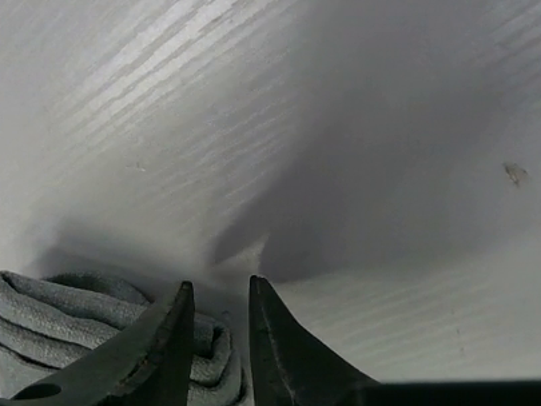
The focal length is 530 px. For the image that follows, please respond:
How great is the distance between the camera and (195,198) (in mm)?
145

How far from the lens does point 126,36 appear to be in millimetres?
124

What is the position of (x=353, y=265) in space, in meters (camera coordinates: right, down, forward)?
(0.022, 0.017, 0.145)

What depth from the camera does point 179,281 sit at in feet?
0.54

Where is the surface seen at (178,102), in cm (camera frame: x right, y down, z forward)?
(-2.3, -2.5, 13.0)

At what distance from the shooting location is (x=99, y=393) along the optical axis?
2.77 inches

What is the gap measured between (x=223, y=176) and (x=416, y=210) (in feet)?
0.16

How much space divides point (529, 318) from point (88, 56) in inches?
5.19

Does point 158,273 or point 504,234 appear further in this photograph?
point 158,273

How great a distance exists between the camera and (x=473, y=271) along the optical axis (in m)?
0.14

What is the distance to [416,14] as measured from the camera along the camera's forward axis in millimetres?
108

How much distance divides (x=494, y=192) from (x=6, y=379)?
0.15m

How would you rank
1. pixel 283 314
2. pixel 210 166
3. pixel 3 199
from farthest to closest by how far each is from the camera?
1. pixel 3 199
2. pixel 210 166
3. pixel 283 314

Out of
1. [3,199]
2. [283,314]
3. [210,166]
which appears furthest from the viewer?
[3,199]

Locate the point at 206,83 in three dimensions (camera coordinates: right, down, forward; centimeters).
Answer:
(-1.5, -2.8, 12.6)

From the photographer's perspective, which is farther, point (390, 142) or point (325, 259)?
point (325, 259)

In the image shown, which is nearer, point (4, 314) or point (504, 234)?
point (504, 234)

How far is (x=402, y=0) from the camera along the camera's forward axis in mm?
107

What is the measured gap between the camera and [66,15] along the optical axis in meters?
0.12

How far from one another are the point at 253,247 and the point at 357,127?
0.152 ft

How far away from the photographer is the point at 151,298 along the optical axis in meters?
0.17

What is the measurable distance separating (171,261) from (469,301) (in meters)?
0.09
